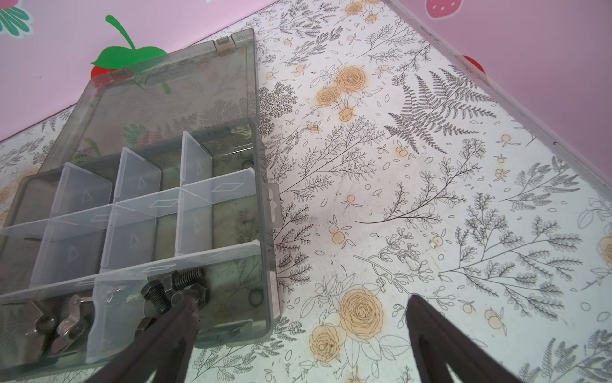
1. How far ahead of your fingertips is the grey organiser box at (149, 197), counting only the way the gripper faces in inches? Roughly is fine. Just the number.
5
2. Find the left/right offset of the grey organiser box relative to the tips of the gripper. Report lengths in inches. Roughly is fine.
left 6
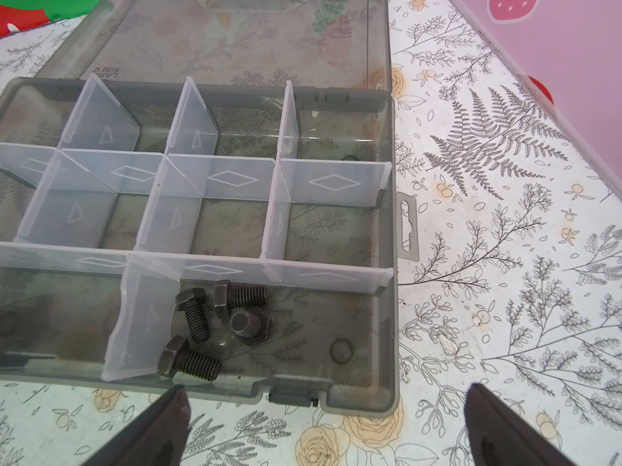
3. How far ahead of your fingertips is the grey organiser box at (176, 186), counting only the way the gripper faces in inches? Roughly is fine. Just the number.
5
4. Find the left/right offset of the grey organiser box relative to the tips of the gripper. Report lengths in inches. Roughly is fine.
left 4
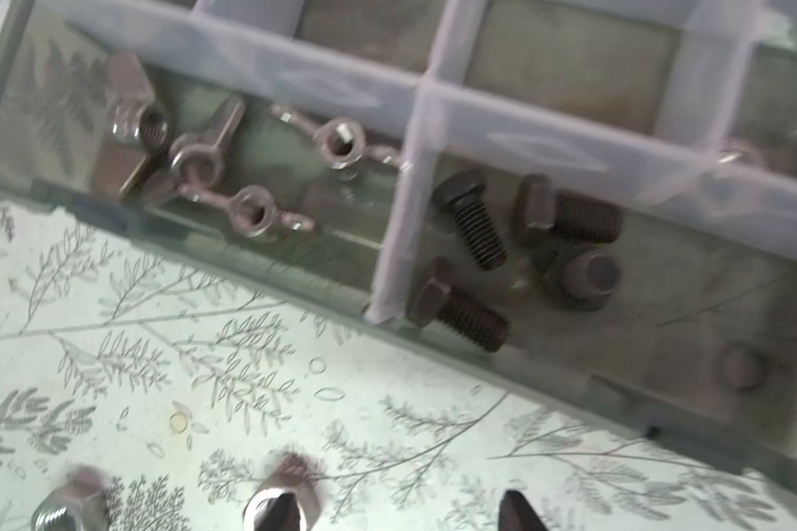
5. How far ahead of your fingertips is the silver nut at (68, 527), counting only the way the gripper faces in inches? Roughly is fine. Just the number.
2
6. Find the left/right offset of the silver nut at (68, 527) relative to the tips of the gripper. Report lengths in inches. Roughly is fine.
left 5
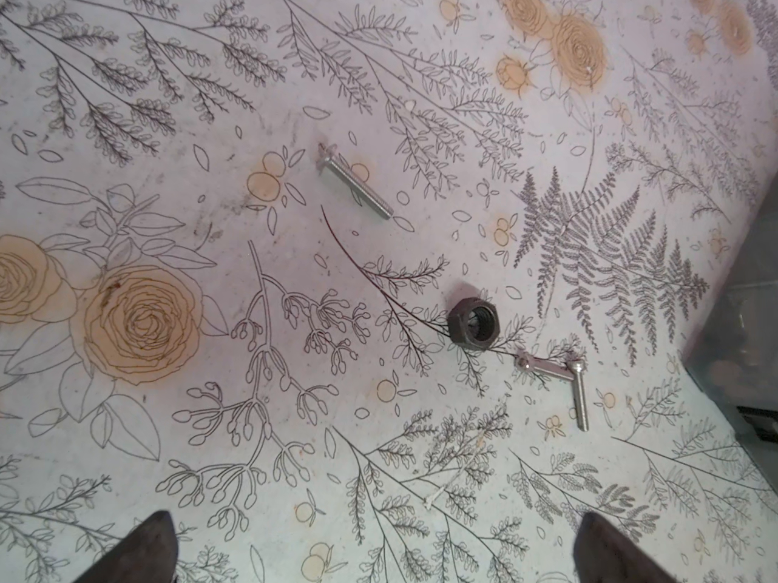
7. How far ahead of your fingertips is the black nut at (473, 320), counting only the way the gripper faces in inches? Roughly is fine. Just the number.
4
